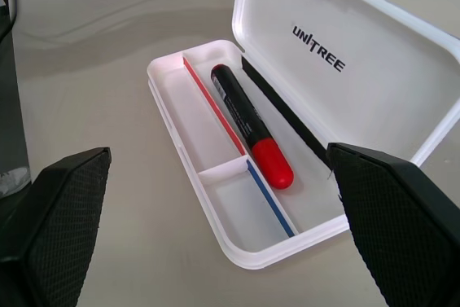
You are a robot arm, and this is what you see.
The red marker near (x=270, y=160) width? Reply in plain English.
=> It measures about 18 millimeters.
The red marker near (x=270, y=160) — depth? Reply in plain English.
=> It's 212 millimeters away.
